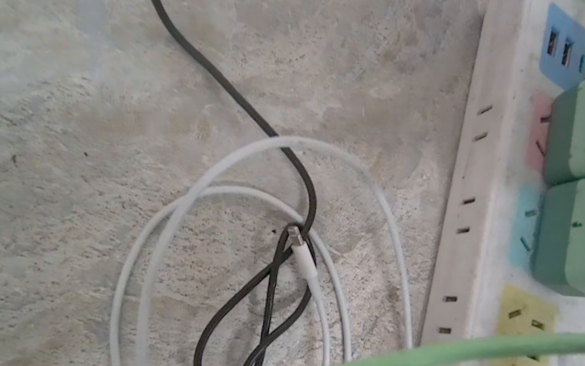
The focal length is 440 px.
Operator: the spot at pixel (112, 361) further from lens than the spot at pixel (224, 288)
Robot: No
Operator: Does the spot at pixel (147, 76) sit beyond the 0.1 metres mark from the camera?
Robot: Yes
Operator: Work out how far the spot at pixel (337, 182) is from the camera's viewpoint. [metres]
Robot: 0.191 metres
